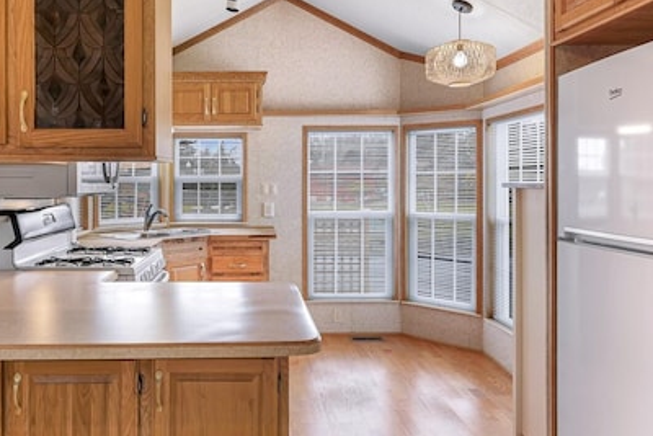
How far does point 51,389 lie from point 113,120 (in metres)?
0.87

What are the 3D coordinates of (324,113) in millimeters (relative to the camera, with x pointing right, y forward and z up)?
(-31, 5451, 955)

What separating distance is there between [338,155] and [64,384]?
4.14 metres

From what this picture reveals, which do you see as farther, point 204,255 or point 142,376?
point 204,255

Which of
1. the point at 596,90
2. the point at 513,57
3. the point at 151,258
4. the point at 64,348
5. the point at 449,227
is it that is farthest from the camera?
the point at 449,227

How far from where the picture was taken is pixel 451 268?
5.36m

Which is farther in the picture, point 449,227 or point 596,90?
point 449,227

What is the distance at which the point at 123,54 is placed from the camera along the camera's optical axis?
6.38 feet

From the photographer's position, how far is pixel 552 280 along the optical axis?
8.00 feet

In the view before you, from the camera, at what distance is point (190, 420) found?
1733 millimetres

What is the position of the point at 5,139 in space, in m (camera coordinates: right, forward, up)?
(-1.07, 1.89, 0.26)

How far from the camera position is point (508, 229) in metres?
4.76

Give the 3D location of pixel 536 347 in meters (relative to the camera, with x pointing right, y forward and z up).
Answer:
(0.97, 2.97, -0.60)

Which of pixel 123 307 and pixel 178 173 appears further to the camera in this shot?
pixel 178 173

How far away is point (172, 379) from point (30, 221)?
1.64m

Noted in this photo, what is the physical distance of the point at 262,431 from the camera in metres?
1.77

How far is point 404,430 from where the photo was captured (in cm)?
346

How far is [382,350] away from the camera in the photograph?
5.10 meters

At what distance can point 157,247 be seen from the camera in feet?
12.7

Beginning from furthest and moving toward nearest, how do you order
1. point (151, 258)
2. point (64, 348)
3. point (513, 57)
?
point (513, 57) → point (151, 258) → point (64, 348)

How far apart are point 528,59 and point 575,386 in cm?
276

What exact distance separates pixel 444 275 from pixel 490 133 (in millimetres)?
1306

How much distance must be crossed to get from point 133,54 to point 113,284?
98 centimetres
